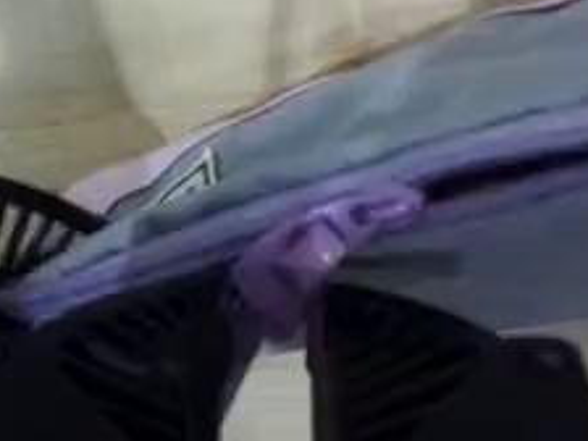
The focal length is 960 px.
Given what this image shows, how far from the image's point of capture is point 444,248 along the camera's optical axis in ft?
0.684

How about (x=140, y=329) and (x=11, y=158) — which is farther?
(x=11, y=158)

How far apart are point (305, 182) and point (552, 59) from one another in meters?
0.063

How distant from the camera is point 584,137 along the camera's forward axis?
0.206 metres

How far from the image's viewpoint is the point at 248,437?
32.8cm

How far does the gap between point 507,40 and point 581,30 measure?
17 millimetres

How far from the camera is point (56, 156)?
315 millimetres

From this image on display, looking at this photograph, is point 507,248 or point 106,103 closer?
point 507,248

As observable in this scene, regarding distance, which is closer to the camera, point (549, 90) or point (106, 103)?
point (549, 90)

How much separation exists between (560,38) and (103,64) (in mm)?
147

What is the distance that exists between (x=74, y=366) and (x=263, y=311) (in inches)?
2.33

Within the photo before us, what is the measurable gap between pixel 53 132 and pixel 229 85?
0.206 feet

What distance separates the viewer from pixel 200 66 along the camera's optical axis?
297 millimetres

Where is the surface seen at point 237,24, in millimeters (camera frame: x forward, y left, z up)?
(291, 17, 60)

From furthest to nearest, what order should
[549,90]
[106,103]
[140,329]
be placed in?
1. [106,103]
2. [549,90]
3. [140,329]

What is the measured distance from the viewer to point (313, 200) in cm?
19.9

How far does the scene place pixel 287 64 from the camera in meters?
0.292

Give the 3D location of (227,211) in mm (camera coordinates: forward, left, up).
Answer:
(201, 14, 2)

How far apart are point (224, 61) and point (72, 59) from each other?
0.166 feet

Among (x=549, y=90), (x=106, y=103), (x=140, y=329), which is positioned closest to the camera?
(x=140, y=329)

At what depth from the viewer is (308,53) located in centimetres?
28.9

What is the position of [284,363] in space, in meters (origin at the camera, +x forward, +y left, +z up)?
(0.319, 0.003, -0.047)

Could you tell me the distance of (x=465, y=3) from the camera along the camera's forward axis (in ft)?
0.907
